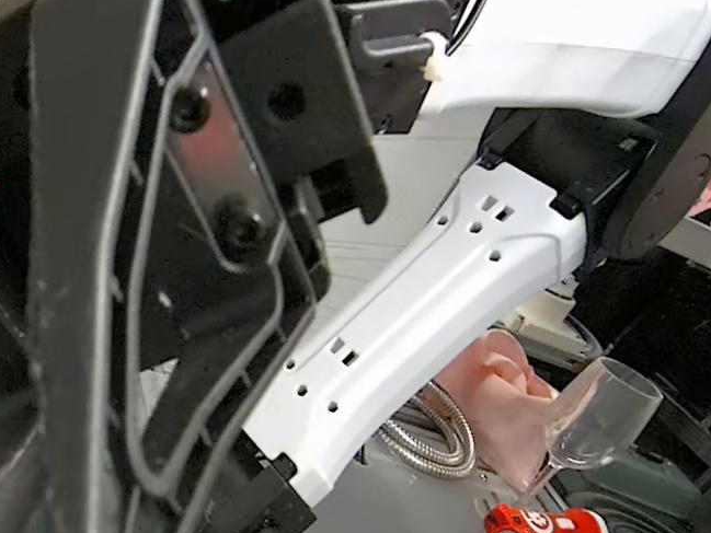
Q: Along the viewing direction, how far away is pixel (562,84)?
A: 36.3 centimetres
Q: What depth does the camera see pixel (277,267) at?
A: 13.5 centimetres
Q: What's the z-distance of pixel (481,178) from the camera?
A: 47.7 centimetres
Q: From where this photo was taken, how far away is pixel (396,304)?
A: 45.3 centimetres
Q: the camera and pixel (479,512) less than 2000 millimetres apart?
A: yes
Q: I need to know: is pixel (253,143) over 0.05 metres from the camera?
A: yes
